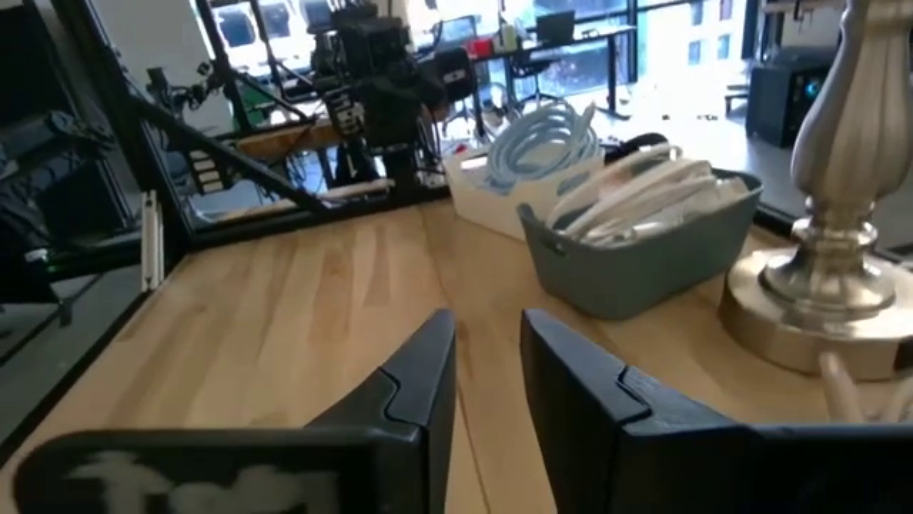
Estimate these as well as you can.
Could you work out how far sideways the hand has to go to line up with the grey bin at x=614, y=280? -> Right by 0.116 m.
Along the gripper's pointing direction, how far is the fingertip plane from the grey bin? -> Roughly 0.244 m.
